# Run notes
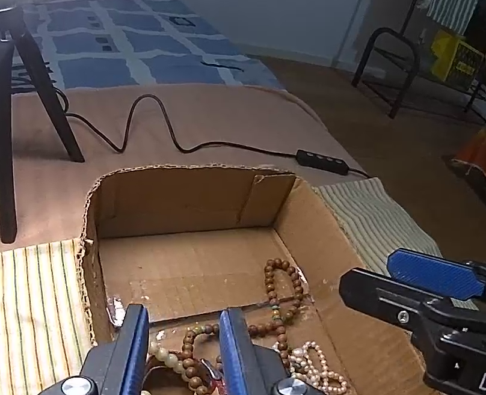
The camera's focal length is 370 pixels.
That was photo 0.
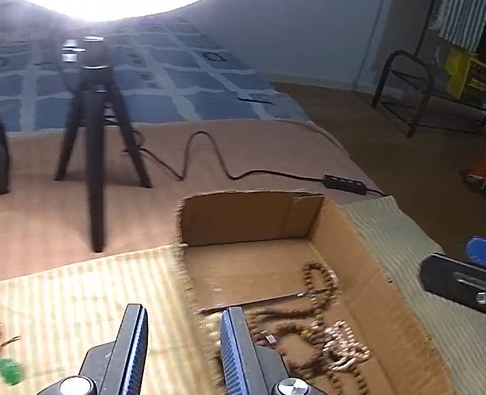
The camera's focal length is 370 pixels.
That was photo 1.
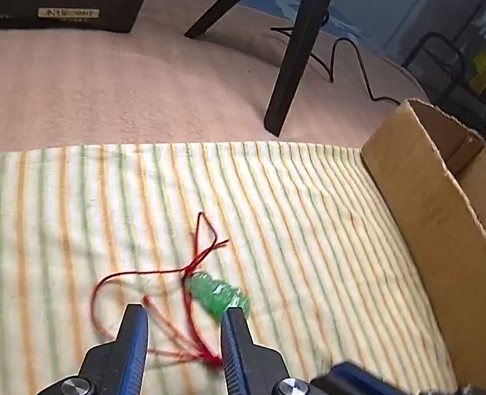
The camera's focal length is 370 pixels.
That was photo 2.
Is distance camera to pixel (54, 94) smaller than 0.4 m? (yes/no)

yes

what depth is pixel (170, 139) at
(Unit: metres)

The camera is 0.204 m from pixel (170, 139).

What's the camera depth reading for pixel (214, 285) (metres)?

It's 0.154 m away.

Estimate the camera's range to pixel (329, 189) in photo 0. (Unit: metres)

0.410 m, roughly.

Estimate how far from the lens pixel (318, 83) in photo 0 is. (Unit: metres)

Looks like 1.746 m.

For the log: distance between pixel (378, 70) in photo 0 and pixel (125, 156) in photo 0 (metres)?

Somewhere around 2.201 m.

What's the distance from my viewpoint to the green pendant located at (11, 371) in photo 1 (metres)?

Maybe 0.215 m.

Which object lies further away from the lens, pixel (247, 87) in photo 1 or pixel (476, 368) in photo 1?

It's pixel (247, 87) in photo 1.

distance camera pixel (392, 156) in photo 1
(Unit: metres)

Approximately 1.522 m.

